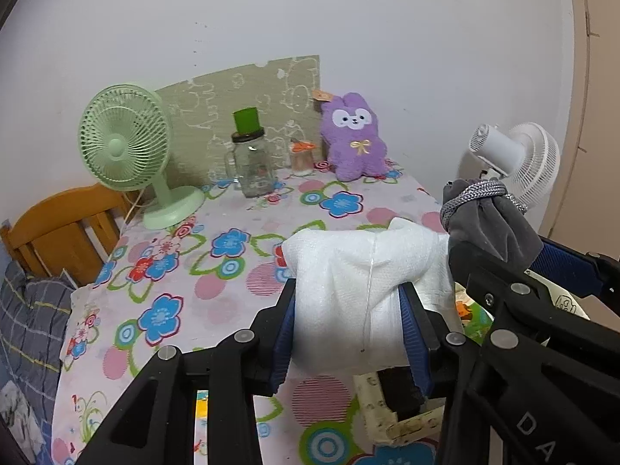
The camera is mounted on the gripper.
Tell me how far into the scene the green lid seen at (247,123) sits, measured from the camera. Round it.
Depth: 48 centimeters.
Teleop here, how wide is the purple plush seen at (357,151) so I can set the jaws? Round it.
About 12 centimeters, judging by the image.
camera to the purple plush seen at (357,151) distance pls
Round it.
It's 57 centimeters away.
